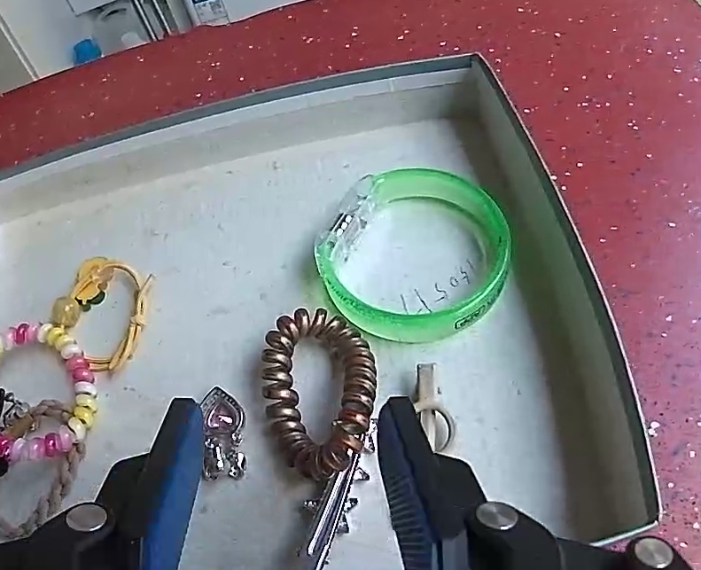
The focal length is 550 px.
1. Length of the straight line joining pixel (276, 158) and the shallow grey tray at pixel (569, 239)? No need to be exact. Don't use digits.
Fifteen centimetres.
2. Checking: how far is the shallow grey tray at pixel (569, 239) from my camera right now? No need to be exact. Don't use digits.
Eighteen centimetres.
3. Pixel (551, 433) or pixel (276, 158), farther from camera?
Pixel (276, 158).
4. How far does pixel (695, 277) lie from the point of view of this shot? No need to be exact. Don't use digits.
Nineteen centimetres.
